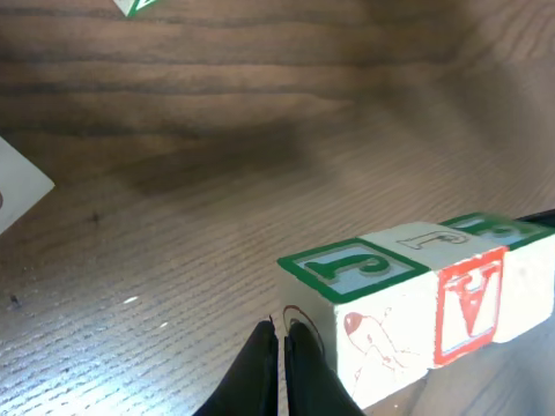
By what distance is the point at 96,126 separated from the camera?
14.8 cm

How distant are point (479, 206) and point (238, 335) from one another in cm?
24.1

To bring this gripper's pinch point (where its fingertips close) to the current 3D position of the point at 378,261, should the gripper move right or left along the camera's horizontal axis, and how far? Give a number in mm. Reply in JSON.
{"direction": "right", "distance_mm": 25}

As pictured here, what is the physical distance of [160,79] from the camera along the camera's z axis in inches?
6.44

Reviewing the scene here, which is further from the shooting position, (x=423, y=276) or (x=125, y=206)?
(x=125, y=206)

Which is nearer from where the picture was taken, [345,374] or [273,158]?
[345,374]

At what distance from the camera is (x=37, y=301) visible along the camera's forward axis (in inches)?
5.25

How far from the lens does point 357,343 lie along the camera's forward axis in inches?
3.29

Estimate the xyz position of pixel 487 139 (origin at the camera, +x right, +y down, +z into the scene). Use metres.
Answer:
(0.186, -0.061, 0.329)

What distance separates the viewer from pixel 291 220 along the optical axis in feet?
0.654

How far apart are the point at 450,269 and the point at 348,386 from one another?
38 mm

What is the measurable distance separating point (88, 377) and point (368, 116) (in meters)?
0.203

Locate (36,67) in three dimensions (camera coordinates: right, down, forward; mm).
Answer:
(-88, -51, 137)

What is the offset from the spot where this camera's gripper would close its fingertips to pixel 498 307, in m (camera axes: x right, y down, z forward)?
(0.064, -0.005, 0.013)

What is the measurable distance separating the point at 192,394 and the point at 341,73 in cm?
19.1

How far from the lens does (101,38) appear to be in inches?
5.93

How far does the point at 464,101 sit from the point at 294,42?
0.587 feet

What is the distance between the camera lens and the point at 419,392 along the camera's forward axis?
0.253 m

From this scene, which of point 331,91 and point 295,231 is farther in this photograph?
point 331,91

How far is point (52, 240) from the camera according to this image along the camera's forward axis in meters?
0.137

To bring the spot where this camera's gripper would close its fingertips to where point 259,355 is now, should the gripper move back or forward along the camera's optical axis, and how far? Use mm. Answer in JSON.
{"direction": "back", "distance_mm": 20}

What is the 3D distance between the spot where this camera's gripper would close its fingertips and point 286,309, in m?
0.008

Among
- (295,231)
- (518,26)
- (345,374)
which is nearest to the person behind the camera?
(345,374)

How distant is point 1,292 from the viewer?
0.418 feet

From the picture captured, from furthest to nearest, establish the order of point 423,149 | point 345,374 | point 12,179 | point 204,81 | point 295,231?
point 423,149 → point 295,231 → point 204,81 → point 12,179 → point 345,374

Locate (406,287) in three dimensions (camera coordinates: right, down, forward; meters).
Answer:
(0.030, 0.019, 0.087)
